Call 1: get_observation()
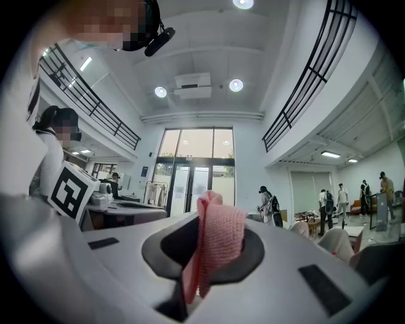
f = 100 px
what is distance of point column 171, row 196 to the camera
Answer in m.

I'd say 3.68 m.

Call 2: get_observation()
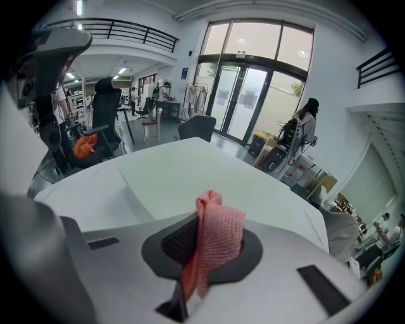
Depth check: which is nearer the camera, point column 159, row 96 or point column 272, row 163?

Point column 272, row 163 is closest.

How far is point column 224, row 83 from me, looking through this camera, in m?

Somewhere near 2.49 m.

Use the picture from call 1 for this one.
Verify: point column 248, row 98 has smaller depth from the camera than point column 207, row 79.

no

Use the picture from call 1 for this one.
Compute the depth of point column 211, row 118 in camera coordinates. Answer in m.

Close to 4.30 m.

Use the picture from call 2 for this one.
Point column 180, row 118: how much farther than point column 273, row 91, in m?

It's 1.87 m deeper.

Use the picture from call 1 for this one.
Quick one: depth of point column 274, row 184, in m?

3.17 m or so.

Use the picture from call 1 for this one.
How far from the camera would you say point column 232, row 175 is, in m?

Looks like 3.75 m.

